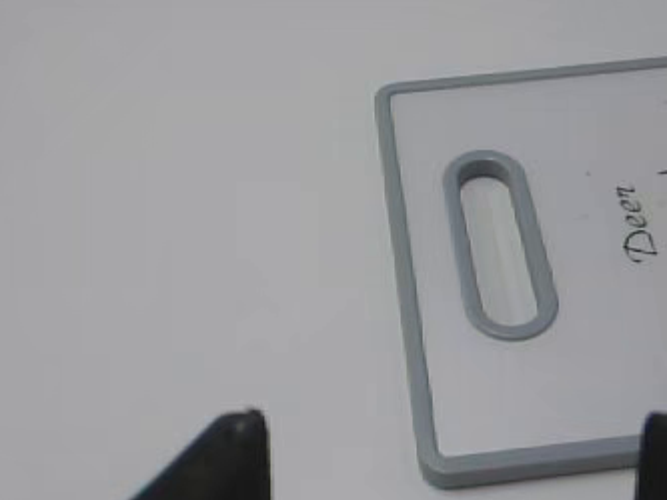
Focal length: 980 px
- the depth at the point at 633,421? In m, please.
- 0.380 meters
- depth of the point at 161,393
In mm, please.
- 417 millimeters
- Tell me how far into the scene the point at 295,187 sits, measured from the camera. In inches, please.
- 19.1 inches
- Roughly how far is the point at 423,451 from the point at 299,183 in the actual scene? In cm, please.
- 16.2 centimeters
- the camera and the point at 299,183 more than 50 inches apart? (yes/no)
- no
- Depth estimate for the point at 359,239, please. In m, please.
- 0.460 meters
